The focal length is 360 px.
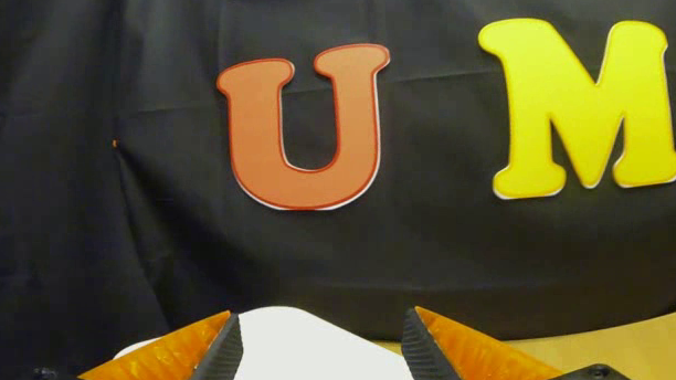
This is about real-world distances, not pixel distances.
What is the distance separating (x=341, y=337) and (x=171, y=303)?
0.569m

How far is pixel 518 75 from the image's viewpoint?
43.3cm

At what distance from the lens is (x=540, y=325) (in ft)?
1.597

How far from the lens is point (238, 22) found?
555 mm

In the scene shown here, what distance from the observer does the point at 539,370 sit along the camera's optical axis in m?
0.083

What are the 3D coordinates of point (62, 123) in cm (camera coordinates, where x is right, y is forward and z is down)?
(-57.0, 55.5, -14.9)

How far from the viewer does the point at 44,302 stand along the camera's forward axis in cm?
49.8

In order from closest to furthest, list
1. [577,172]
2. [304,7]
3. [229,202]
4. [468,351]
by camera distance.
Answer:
[468,351] < [577,172] < [304,7] < [229,202]

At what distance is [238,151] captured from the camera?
22.75 inches

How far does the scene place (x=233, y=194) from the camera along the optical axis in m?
0.589

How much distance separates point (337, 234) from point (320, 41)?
349mm

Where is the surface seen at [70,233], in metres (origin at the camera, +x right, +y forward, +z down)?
(-0.544, 0.565, 0.110)

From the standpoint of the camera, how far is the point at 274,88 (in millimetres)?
548

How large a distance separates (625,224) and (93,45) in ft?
3.630

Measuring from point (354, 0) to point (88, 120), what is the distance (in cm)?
60.0

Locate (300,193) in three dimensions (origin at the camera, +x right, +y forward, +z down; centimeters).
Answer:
(-5.8, 55.2, 0.7)

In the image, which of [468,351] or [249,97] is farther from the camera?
[249,97]

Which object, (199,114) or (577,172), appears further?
(199,114)

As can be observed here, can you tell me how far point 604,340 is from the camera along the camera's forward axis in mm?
462

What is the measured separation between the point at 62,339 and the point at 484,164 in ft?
2.898

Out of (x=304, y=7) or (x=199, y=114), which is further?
(x=199, y=114)

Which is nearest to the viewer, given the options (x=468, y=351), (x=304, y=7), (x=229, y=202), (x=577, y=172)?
(x=468, y=351)

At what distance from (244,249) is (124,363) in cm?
52.5
